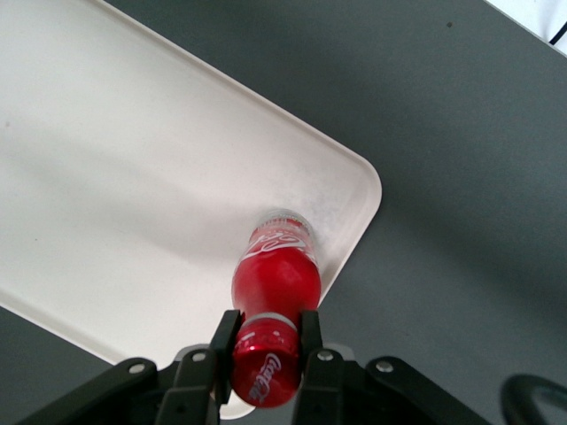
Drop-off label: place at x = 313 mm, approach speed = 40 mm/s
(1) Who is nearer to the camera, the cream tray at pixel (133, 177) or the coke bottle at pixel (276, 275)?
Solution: the coke bottle
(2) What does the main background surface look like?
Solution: Plain, dark grey surface
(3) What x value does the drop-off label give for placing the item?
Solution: The label gives an x value of 313 mm.
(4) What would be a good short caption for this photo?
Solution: Gripper with a Coca-Cola bottle over a tray
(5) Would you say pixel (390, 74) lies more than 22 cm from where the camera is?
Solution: yes
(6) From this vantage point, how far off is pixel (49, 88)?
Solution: 28.5 cm
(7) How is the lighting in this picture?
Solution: The lighting is soft and uneven, with faint shadows and some darker areas.
